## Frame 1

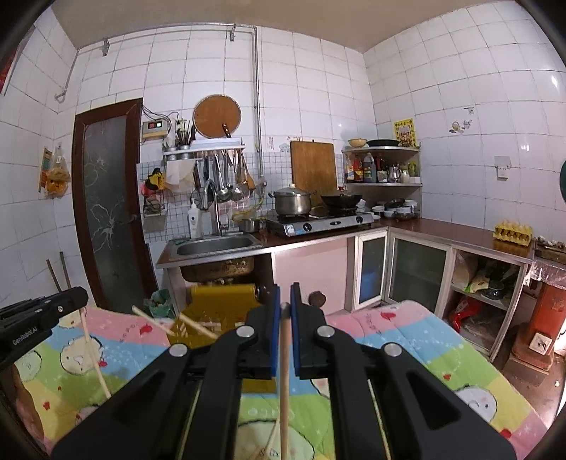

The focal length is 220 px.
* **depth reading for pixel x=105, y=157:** 1.17 metres.
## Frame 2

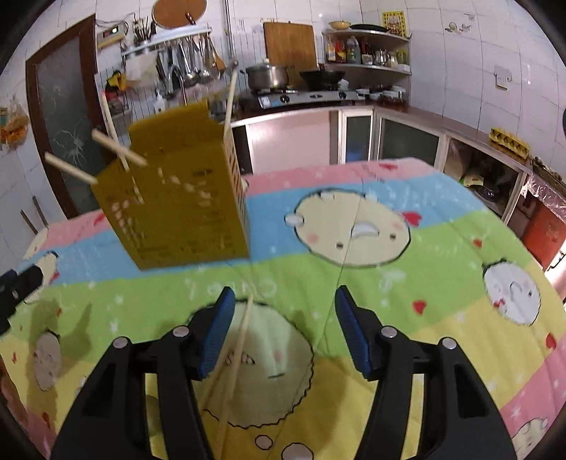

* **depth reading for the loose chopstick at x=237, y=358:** 0.15 metres.
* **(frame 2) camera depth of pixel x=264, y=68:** 0.97 metres.
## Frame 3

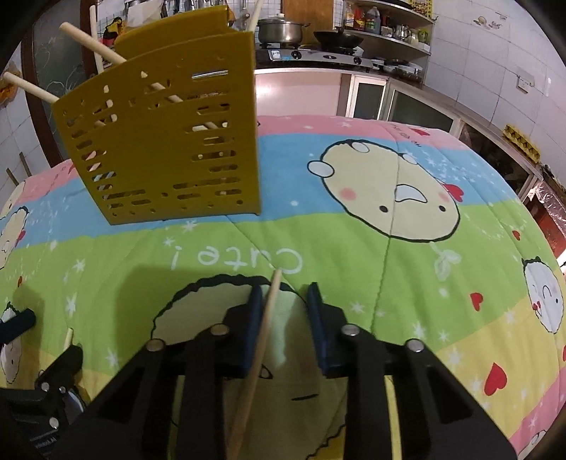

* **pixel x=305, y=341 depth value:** 0.10 metres.
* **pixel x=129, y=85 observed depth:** 0.08 metres.
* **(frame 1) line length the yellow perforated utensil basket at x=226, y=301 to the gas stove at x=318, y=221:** 1.08 metres.
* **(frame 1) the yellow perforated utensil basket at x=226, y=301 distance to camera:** 0.33 metres.
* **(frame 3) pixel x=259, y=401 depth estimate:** 0.08 metres.
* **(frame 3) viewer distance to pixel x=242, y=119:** 0.11 metres.
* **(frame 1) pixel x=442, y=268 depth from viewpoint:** 1.08 metres.
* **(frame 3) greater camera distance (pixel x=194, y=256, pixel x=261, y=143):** Pixel x=261, y=143.
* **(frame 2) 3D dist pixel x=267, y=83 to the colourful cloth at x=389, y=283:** 1.24 metres.
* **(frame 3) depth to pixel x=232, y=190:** 0.15 metres.
